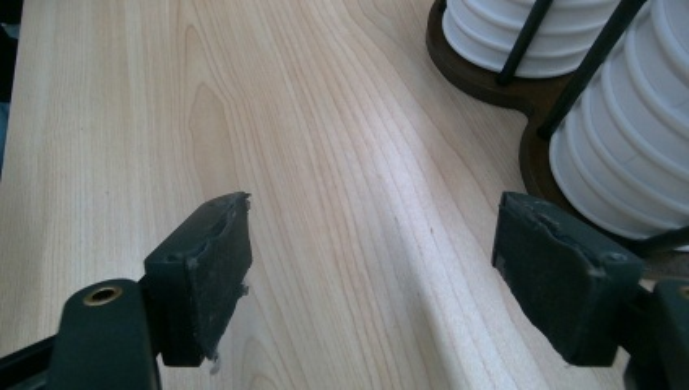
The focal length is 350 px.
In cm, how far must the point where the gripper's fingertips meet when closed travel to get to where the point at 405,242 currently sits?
6.2

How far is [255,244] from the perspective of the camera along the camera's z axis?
174 mm

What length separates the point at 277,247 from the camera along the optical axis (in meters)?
0.172

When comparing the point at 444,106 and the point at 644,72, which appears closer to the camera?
the point at 644,72

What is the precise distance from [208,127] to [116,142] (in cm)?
5.7

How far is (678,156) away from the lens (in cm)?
10.8

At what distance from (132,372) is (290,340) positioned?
0.367 ft

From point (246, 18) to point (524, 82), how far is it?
0.187 m

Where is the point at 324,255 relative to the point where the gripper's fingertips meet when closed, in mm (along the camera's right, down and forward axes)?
(-18, 23, 56)

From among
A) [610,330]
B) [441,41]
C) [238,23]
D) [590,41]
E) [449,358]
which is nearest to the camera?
[610,330]

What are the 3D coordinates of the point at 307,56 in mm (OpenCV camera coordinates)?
(-23, -89, 227)

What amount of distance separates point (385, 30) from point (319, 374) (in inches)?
8.08

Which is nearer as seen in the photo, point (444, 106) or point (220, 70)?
point (444, 106)

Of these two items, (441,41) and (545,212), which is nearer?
(545,212)

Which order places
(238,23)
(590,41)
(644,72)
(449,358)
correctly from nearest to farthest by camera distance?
(644,72) < (449,358) < (590,41) < (238,23)

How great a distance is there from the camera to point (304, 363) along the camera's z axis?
14.9 cm

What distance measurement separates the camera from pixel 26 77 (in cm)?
24.0

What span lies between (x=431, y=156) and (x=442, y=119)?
25mm

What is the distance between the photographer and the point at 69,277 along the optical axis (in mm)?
174

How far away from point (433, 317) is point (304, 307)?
0.057 meters

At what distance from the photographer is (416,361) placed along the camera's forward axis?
14.6 cm

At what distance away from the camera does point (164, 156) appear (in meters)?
0.201

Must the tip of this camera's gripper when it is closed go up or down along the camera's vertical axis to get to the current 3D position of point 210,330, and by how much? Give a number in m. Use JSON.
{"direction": "down", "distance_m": 0.021}

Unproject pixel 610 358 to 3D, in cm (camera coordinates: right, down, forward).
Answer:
(5.1, 3.2, 6.8)

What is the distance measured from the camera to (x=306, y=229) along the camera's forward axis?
17.5 cm

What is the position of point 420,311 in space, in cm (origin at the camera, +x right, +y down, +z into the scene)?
(3.3, 5.1, 15.4)

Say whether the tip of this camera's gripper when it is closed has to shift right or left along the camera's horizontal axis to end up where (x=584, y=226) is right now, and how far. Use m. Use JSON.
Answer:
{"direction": "right", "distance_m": 0.043}
